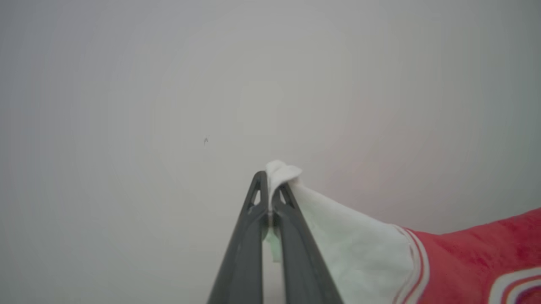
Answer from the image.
How much distance separates the camera from the surface at [237, 201]?

31.5 centimeters

How far does the camera sit from the surface at [99, 157]?

29.8 centimeters

Distance of the surface at [99, 157] relative to the surface at [267, 14]?

33.4 centimeters

depth from camera for the surface at [267, 14]

32.5 centimeters

Please report the distance between the lens and the surface at [123, 162].

30.1 centimeters

Need depth of the surface at [58, 156] from the camera.

29.5 centimeters

I'd like the distance from the camera to the surface at [69, 95].

29.3 centimeters

distance camera the surface at [160, 59]

30.8 centimeters

